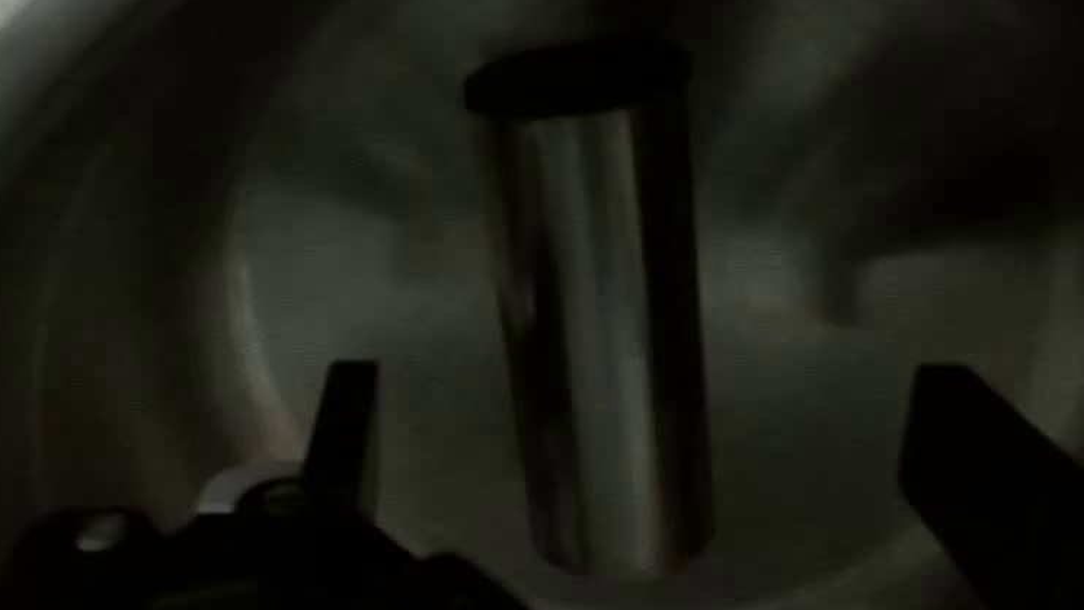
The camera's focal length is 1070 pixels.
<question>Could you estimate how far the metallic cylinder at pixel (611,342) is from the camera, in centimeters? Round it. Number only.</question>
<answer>16</answer>
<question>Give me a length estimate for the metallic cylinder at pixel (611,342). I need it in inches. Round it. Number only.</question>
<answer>3</answer>
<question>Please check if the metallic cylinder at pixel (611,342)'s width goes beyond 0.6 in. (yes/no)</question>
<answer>yes</answer>
